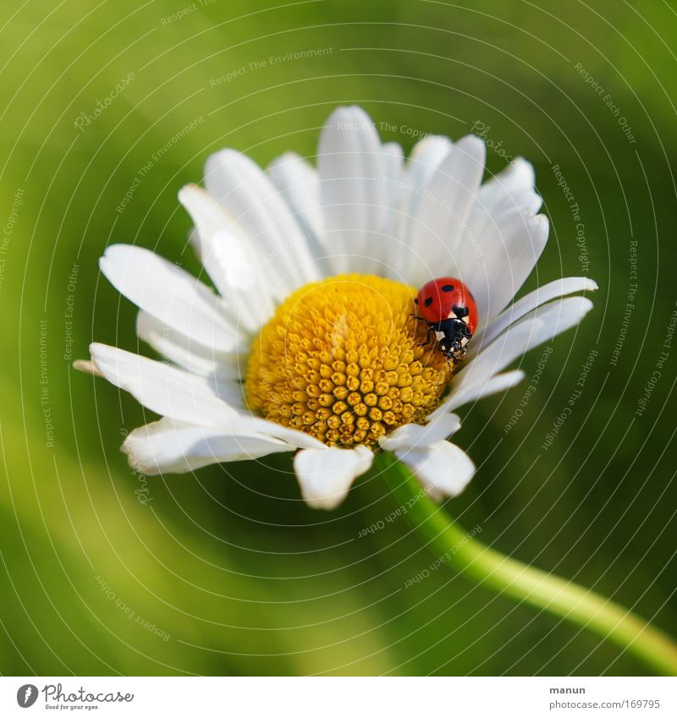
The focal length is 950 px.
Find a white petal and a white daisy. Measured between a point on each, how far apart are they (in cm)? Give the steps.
White petal: pixel (186, 397), depth ~ 8.3 cm
White daisy: pixel (335, 309), depth ~ 8.3 cm
Gap across the image ~ 1.5 cm
Depth gap = 8.3 - 8.3 = 0.0 cm
Distance = sqrt(gap across the image**2 + depth gap**2) = sqrt(1.5**2 + 0.0**2) = 1.5 cm
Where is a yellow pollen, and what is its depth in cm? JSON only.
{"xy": [346, 362], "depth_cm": 8.1}
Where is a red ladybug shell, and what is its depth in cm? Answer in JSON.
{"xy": [446, 300], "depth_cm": 8.0}
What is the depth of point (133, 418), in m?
0.098
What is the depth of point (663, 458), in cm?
9.4
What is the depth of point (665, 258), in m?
0.095
